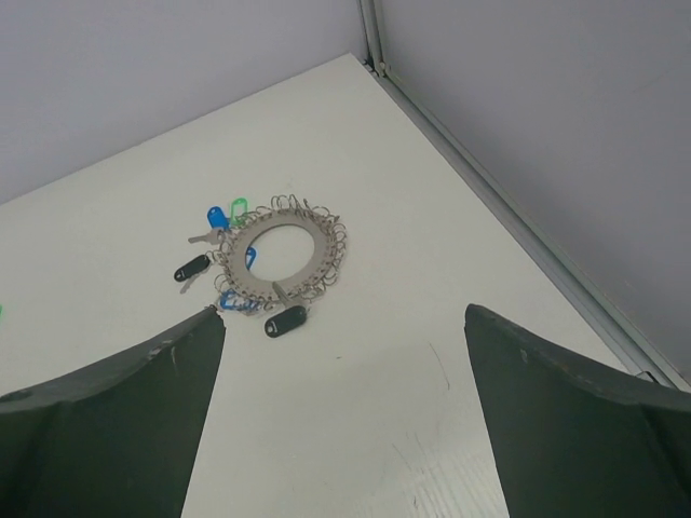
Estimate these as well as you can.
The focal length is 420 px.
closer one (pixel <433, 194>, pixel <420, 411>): Pixel <420, 411>.
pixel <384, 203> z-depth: 20.3 in.
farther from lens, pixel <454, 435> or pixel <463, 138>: Pixel <463, 138>.
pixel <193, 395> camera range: 4.7 in.
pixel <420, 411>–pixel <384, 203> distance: 9.9 in.
